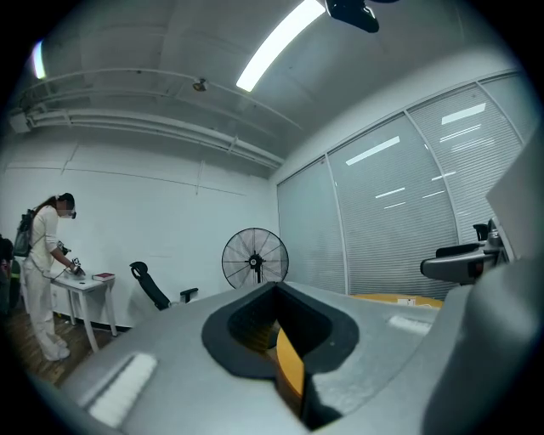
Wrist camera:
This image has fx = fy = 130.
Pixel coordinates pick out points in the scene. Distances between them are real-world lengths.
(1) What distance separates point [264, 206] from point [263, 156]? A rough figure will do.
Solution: 3 feet
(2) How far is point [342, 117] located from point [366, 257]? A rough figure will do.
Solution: 6 feet
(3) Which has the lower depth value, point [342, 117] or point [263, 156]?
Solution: Point [342, 117]
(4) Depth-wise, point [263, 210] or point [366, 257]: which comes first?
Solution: Point [366, 257]
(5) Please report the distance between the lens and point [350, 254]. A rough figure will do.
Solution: 4 feet
